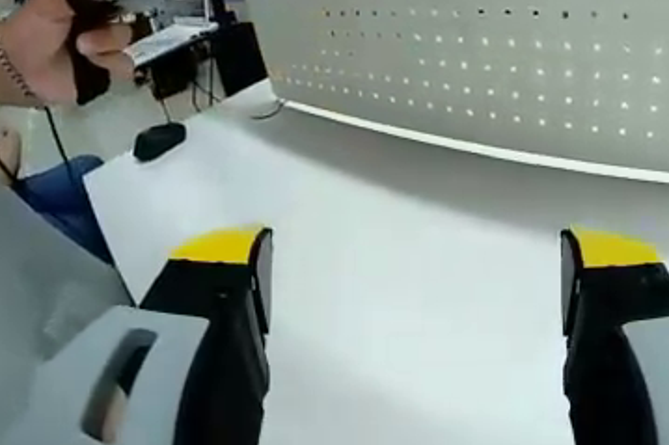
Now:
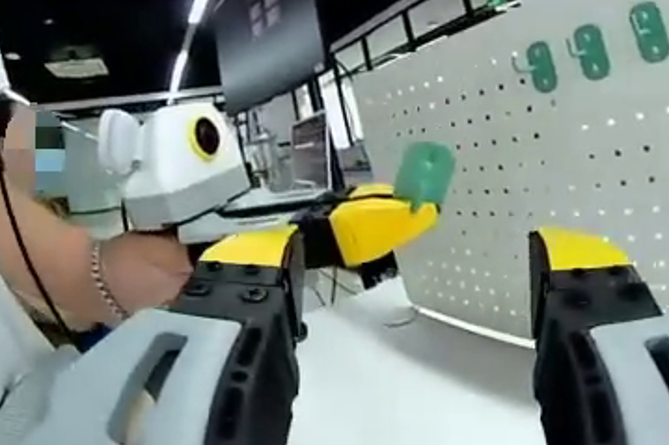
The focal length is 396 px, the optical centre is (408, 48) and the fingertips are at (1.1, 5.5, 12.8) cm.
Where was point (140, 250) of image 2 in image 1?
[31, 8]
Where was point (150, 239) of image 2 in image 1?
out of view
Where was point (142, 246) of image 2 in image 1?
[33, 5]
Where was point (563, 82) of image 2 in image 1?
out of view
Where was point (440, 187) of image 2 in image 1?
out of view
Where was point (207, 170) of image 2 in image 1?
out of view
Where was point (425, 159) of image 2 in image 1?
out of view
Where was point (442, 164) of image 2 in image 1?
out of view
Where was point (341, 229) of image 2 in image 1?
out of view
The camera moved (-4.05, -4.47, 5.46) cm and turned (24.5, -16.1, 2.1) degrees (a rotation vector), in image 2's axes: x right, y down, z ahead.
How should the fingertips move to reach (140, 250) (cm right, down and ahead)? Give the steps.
Match in image 1: (31, 8)
Lens distortion: too large to triangulate
Estimated depth ~ 16.2 cm
Right of the camera ~ -15.0 cm
Down from the camera ~ 11.3 cm
From the fingertips = (right, down, depth) - fingertips = (-15.0, 11.3, 16.2) - (1.1, 5.5, 12.8) = (-16.1, 5.8, 3.4) cm
Would the fingertips close on that exact spot? no
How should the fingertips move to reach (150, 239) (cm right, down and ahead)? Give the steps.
Match in image 1: out of view, so can't triangulate
Estimated depth ~ 16.5 cm
Right of the camera ~ -14.3 cm
Down from the camera ~ 10.6 cm
From the fingertips = (right, down, depth) - fingertips = (-14.3, 10.6, 16.5) - (1.1, 5.5, 12.8) = (-15.4, 5.1, 3.7) cm
Would the fingertips close on that exact spot? no
